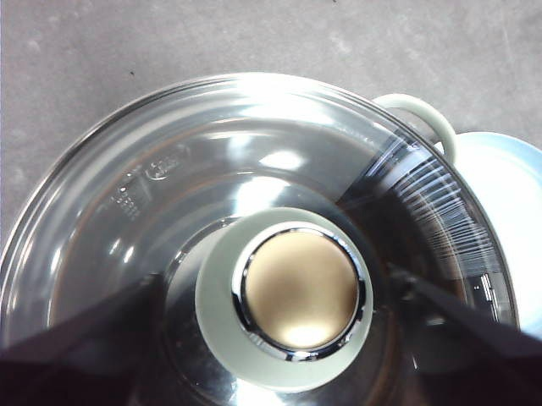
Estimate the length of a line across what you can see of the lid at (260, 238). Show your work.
Physical span ≈ 23.6 cm
Endpoints: (11, 237), (494, 240)
Apparent span = √((494 - 11)² + (240 - 237)²) = 483 px
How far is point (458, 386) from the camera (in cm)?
9.4
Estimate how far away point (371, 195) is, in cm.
23.5
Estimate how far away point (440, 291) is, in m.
0.108
